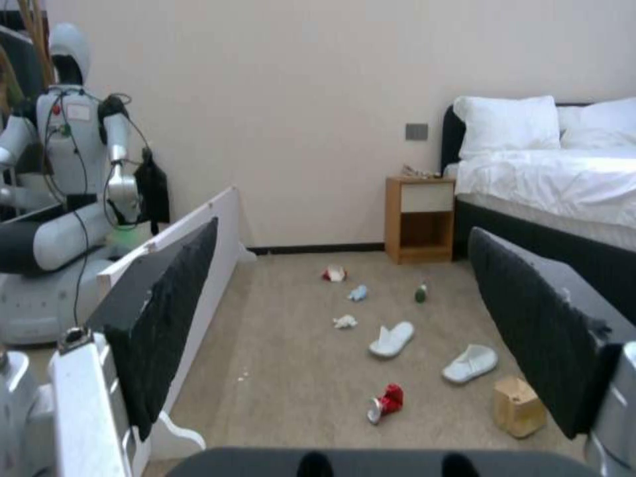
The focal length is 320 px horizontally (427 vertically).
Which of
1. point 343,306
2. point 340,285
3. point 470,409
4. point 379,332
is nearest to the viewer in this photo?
point 470,409

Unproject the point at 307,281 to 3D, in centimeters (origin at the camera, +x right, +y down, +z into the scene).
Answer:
(-6.4, 20.5, 197.9)

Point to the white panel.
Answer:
(227, 222)

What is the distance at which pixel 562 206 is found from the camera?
1347mm

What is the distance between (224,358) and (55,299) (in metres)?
0.735

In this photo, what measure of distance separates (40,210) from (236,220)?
1.093 m

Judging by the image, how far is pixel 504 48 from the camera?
7.887ft

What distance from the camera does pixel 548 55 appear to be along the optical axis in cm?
243.6

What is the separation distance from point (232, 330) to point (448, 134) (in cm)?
186.5

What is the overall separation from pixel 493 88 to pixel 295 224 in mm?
1703

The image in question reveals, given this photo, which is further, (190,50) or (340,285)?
(190,50)

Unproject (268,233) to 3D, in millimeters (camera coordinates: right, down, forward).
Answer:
(-372, -21, 2465)

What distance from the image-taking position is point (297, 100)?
7.680 feet

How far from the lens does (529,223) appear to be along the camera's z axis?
1.569 meters

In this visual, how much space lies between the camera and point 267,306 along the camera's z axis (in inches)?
66.23

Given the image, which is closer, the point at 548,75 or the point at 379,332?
the point at 379,332

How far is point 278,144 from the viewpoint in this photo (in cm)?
237.7

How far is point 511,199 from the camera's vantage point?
165.5 centimetres
